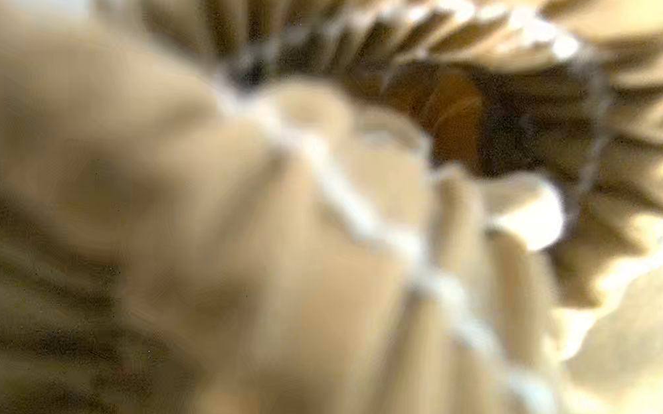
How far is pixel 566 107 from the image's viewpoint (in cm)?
8.0

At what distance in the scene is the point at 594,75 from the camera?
7.7cm

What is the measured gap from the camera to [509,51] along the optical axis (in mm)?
73

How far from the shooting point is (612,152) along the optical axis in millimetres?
82

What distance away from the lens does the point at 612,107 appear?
0.079m
